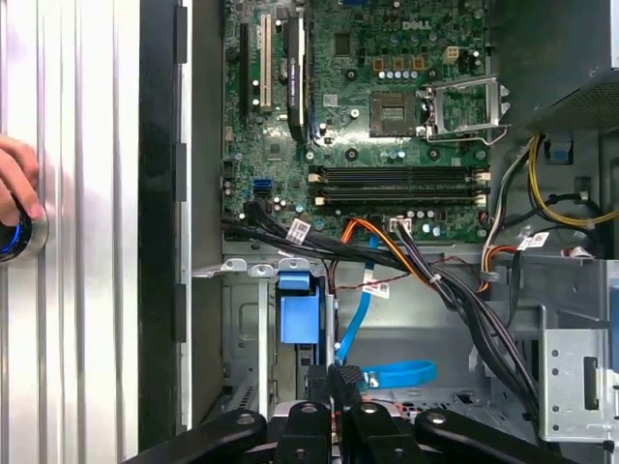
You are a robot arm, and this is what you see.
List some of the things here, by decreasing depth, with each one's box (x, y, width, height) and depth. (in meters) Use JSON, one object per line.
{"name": "green motherboard", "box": [222, 0, 268, 243], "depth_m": 0.360}
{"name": "black cable bundle", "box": [223, 203, 317, 229], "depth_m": 0.256}

